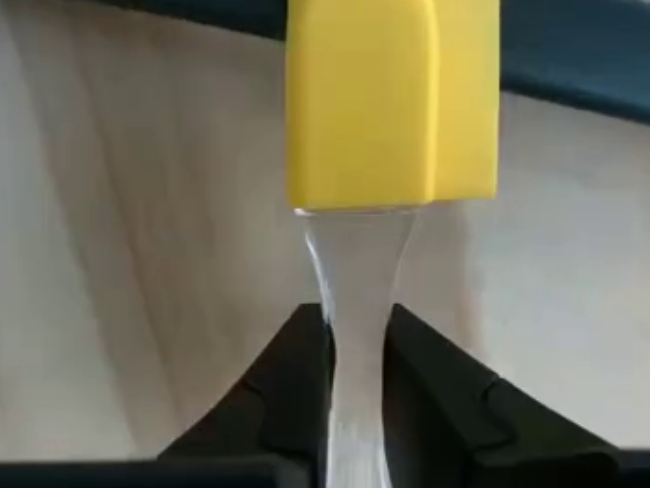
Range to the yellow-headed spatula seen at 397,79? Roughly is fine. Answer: Close to 0.08 m.
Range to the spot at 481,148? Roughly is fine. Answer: Close to 0.09 m.
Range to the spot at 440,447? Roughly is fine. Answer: Close to 0.07 m.
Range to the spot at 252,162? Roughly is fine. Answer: Close to 0.11 m.
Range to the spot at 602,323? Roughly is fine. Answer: Close to 0.13 m.
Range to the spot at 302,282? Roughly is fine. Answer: Close to 0.11 m.
